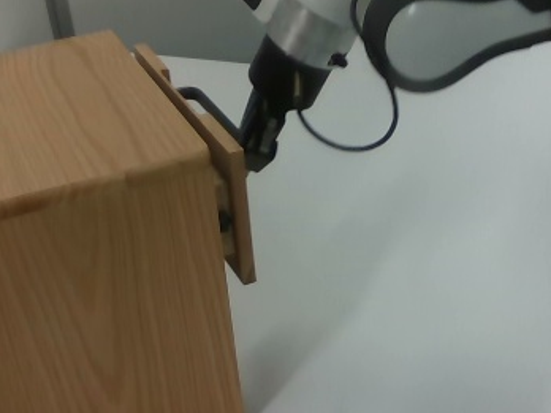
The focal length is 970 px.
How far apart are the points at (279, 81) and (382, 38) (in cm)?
15.9
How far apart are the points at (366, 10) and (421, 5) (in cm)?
12.5
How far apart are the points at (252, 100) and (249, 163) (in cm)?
6.5
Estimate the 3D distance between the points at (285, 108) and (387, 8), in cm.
18.7
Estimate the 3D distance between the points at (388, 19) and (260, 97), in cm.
23.3
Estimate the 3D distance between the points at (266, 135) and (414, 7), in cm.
22.9
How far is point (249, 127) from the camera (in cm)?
99.4
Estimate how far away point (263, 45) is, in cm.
94.5
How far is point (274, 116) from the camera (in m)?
0.964
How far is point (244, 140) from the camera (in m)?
1.005
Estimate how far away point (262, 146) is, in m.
0.959
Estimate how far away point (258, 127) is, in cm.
97.5
